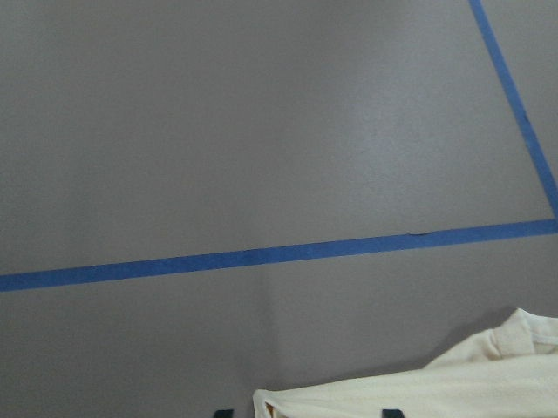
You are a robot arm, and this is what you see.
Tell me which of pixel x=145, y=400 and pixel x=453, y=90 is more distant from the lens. pixel x=453, y=90
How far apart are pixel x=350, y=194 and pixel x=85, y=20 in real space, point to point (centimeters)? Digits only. 24.6
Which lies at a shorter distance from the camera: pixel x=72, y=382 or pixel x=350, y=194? pixel x=72, y=382
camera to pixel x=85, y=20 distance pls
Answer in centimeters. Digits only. 31.4
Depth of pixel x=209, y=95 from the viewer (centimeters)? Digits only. 29.0
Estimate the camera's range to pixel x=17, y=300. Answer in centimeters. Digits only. 23.3
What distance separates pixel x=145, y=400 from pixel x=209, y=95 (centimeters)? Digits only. 20.0
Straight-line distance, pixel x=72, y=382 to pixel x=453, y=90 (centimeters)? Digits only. 31.0
